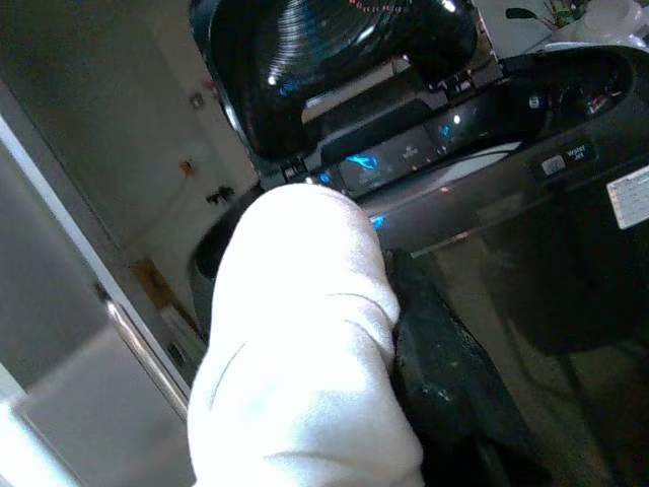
Question: Is it the cloth at x=303, y=336 or pixel x=359, y=98 that's closer to the camera?
Answer: the cloth at x=303, y=336

Question: I want to know how far the lit control panel at x=406, y=161 is from the camera.
Answer: about 69.4cm

Question: Checking: how far is pixel x=261, y=335 from my camera right now?
Answer: about 6.7cm

